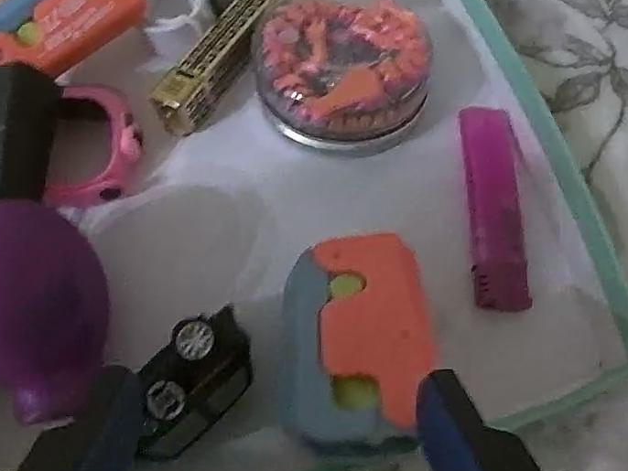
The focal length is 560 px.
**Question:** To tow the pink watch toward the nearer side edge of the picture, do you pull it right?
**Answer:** no

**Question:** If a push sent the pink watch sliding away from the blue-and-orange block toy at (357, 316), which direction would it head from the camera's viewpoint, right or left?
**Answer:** left

